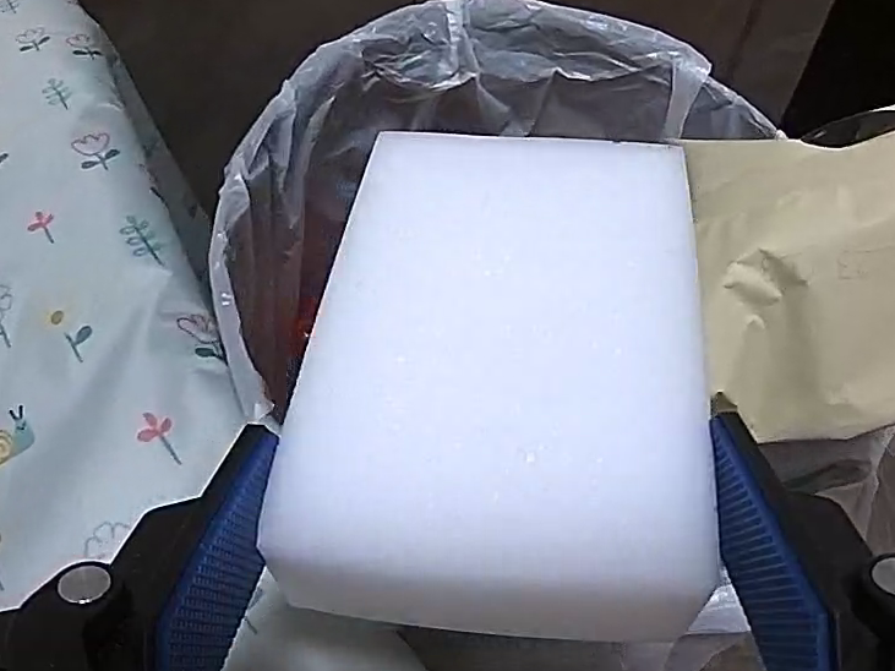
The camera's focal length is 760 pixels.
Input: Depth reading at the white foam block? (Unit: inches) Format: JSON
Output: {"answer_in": 4.3}
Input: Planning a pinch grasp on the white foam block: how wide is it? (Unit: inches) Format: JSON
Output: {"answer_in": 2.6}
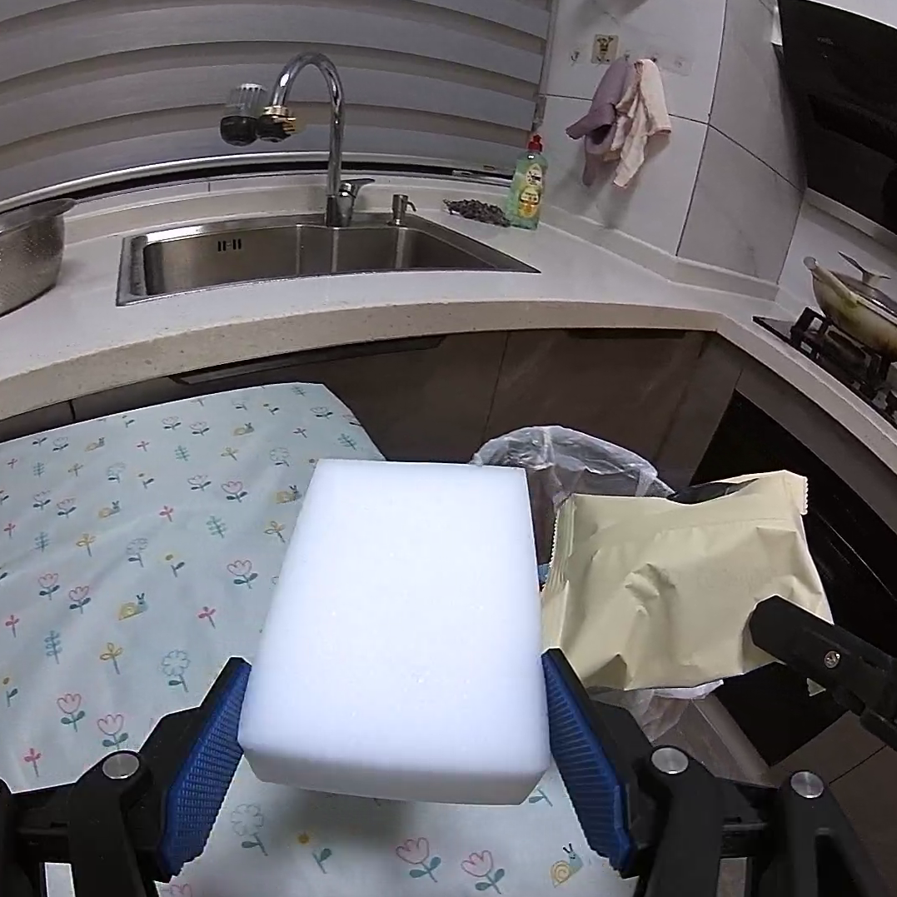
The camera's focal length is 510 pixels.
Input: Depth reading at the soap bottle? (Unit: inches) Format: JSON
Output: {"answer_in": 33.9}
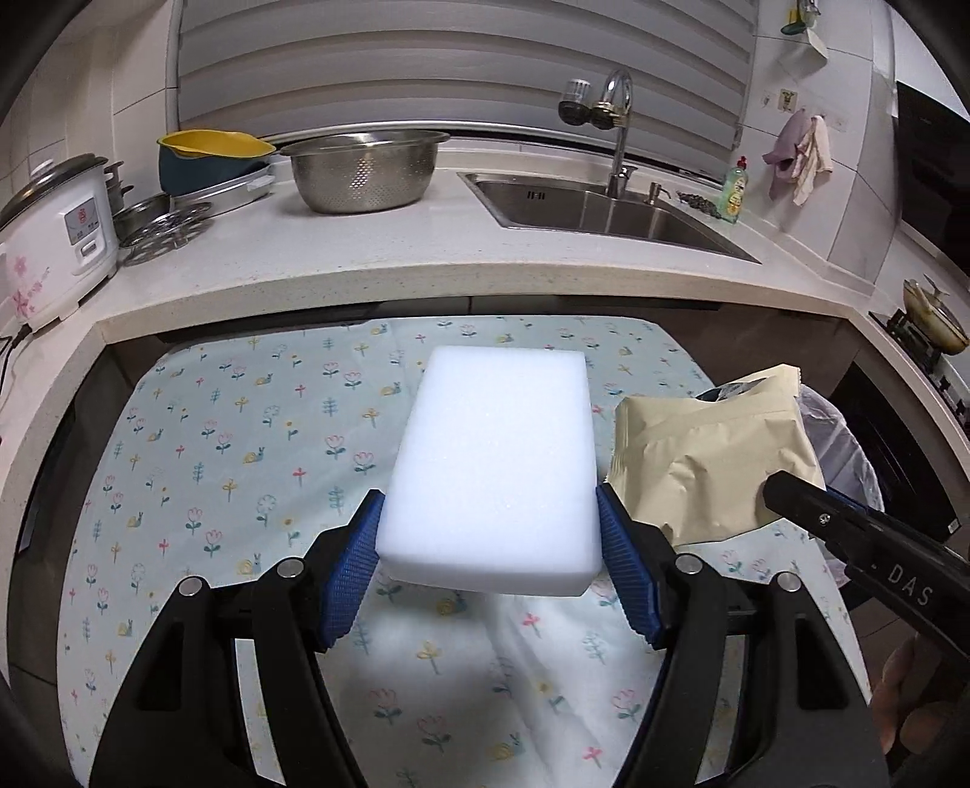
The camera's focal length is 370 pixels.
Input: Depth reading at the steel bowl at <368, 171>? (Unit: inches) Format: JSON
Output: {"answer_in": 17.2}
